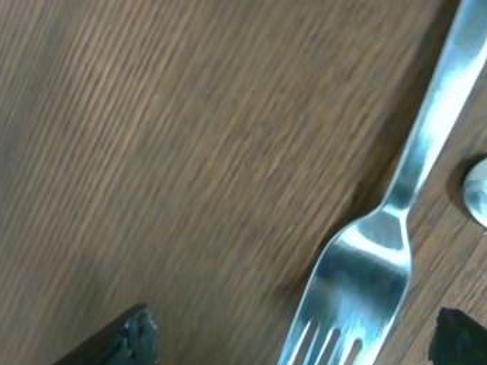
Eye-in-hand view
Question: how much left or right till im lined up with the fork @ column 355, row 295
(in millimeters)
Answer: 18 to the right

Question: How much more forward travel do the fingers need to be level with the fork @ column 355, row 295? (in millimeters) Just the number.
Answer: 32

